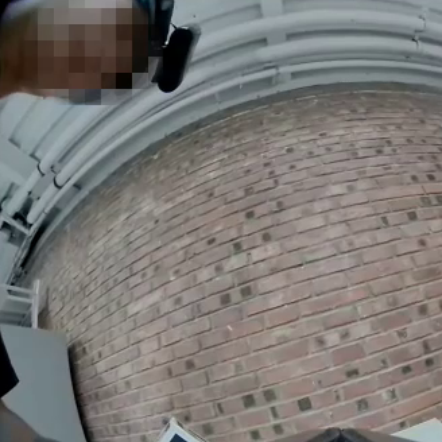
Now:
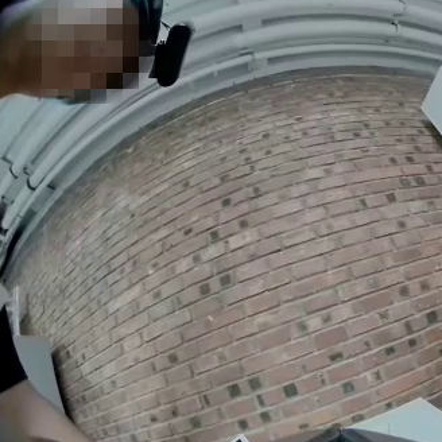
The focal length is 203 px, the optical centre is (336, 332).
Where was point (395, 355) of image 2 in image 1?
[411, 374]
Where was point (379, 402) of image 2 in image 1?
[393, 420]
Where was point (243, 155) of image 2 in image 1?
[267, 169]
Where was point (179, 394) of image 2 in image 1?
[193, 400]
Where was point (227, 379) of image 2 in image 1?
[242, 389]
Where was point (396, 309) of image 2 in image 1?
[414, 328]
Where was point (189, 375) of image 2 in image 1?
[204, 382]
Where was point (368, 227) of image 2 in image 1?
[389, 244]
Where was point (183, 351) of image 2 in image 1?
[201, 358]
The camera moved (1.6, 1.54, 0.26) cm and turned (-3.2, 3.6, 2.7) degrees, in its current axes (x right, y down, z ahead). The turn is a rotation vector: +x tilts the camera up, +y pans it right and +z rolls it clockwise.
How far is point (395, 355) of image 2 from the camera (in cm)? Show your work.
Match in image 1: (411, 374)
Lens distortion: small
Without the rotation = (411, 374) rotated by (3.2, -3.6, -2.7) degrees = (398, 358)
Disparity in x = 398 − 395 = 3 px, too small to triangulate
Depth by eye ≈ 67.4 cm
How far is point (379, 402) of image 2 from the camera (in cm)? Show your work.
Match in image 1: (393, 420)
Lens distortion: too large to triangulate
Depth by eye ≈ 66.8 cm
